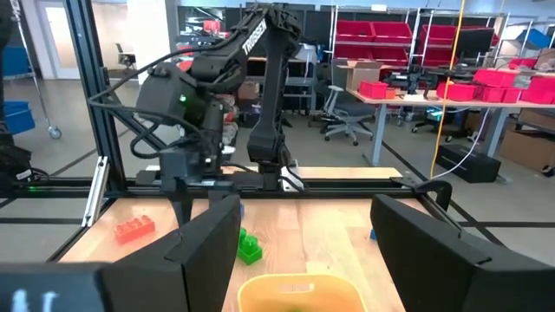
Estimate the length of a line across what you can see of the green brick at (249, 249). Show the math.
Real span ≈ 4.9 cm
Edges: (248, 264), (252, 234)
Span in pixels = √((252 − 248)² + (264 − 234)²) = 30 px
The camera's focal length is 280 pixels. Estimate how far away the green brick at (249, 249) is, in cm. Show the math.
Depth = focal length × real span / span in pixels = 280 × 4.9 / 30 = 45.7 cm
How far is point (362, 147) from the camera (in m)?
3.401
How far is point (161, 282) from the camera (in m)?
0.049
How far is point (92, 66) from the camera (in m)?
0.537
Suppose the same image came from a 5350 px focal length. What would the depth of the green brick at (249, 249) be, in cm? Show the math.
Depth = focal length × real span / span in pixels = 5350 × 4.9 / 30 = 873.8 cm
